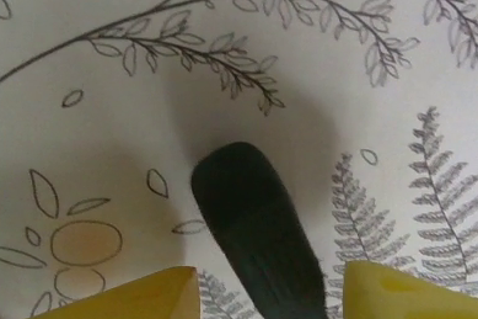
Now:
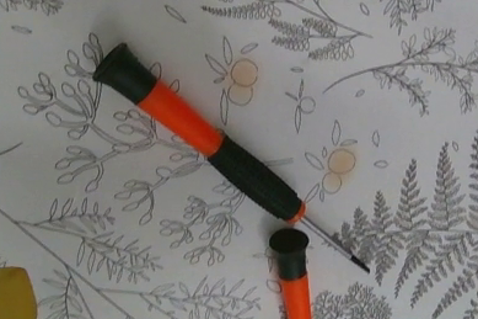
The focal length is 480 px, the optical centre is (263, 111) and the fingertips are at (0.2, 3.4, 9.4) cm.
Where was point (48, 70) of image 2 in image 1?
out of view
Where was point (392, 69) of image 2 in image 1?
[146, 25]
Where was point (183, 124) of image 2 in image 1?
out of view
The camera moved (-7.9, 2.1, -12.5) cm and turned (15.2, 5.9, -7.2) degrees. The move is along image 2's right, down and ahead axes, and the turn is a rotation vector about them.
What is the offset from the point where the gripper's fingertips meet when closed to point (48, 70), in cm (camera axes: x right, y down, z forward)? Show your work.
In image 1: out of view, so can't triangulate
Depth ≈ 15.9 cm
Right of the camera = (x - centre x) × depth / focal length = (48 - 263) × 15.9 / 480 = -7.1 cm
Down from the camera = (y - centre y) × depth / focal length = (70 - 111) × 15.9 / 480 = -1.4 cm
Offset = (right, down, depth) - fingertips = (-7.1, -1.4, 15.9) - (0.2, 3.4, 9.4) = (-7.3, -4.8, 6.5) cm
Between the fingers? no
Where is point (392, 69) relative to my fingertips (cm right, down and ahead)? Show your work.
In image 1: (146, 25)
Lens distortion: small
Corrected for the turn = (146, 25) rotated by (-15.2, -5.9, 7.2) degrees = (98, 135)
Shift in x = 98 - 392 = -294 px
Pixels from centre = 98 - 263 = -165 px
Depth = (focal length × move right - pixels from centre × move ahead) / shift = (480 × (-7.9) - (-165) × (-12.5)) / (-294) = (-3792 - 2062.5) / (-294) = -5854.5 / (-294) = 19.9 cm
Right of the camera = (x - centre x) × depth / focal length = (392 - 263) × 19.9 / 480 = 5.3 cm
Down from the camera = (y - centre y) × depth / focal length = (69 - 111) × 19.9 / 480 = -1.7 cm
Offset = (right, down, depth) - fingertips = (5.3, -1.7, 19.9) - (0.2, 3.4, 9.4) = (5.1, -5.1, 10.5) cm
Between the fingers? no
